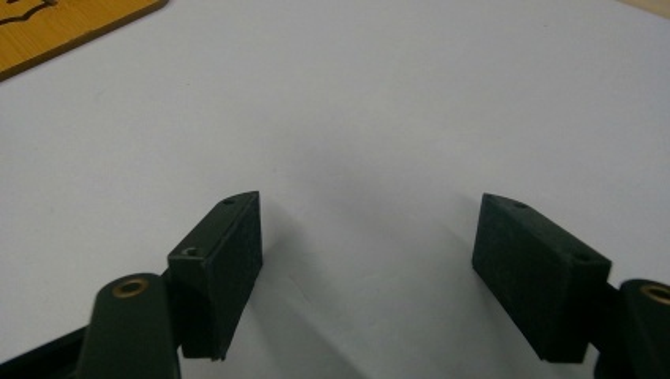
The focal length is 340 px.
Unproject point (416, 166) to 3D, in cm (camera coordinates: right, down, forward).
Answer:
(2.9, -0.8, 12.3)

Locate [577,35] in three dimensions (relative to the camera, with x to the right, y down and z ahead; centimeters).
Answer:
(11.6, -7.3, 16.2)

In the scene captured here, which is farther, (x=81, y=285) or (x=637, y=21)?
(x=637, y=21)

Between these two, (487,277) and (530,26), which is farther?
(530,26)

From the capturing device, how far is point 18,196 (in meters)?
0.116

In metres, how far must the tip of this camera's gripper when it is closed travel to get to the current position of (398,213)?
0.012

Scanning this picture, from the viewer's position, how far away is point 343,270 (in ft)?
0.340

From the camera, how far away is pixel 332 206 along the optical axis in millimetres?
115

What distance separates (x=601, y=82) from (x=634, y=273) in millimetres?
86

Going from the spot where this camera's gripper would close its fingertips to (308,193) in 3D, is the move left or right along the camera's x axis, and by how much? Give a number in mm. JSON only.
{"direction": "left", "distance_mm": 18}

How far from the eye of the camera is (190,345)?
2.47 inches

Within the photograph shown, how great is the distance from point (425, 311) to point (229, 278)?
58mm

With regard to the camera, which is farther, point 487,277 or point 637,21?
point 637,21

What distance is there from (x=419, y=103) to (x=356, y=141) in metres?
0.033

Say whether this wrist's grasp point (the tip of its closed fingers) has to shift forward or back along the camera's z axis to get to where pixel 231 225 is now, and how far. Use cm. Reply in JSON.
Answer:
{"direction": "back", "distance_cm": 3.9}

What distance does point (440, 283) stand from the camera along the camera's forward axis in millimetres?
102

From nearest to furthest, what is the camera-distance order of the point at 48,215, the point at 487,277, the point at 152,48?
the point at 487,277 < the point at 48,215 < the point at 152,48

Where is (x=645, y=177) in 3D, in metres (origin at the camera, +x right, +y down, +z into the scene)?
(0.110, -0.004, 0.121)

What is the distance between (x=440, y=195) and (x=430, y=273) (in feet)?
0.093

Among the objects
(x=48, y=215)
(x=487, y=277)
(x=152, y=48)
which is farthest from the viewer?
(x=152, y=48)

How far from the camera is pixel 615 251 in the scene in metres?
0.107

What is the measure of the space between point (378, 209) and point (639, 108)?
0.118 metres

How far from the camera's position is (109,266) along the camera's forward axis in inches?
4.09

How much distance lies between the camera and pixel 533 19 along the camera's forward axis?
0.553 ft

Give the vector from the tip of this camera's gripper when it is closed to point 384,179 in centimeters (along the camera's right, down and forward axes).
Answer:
(0.9, -1.0, 0.8)

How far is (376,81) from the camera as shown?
0.146 m

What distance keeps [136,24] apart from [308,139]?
0.112 metres
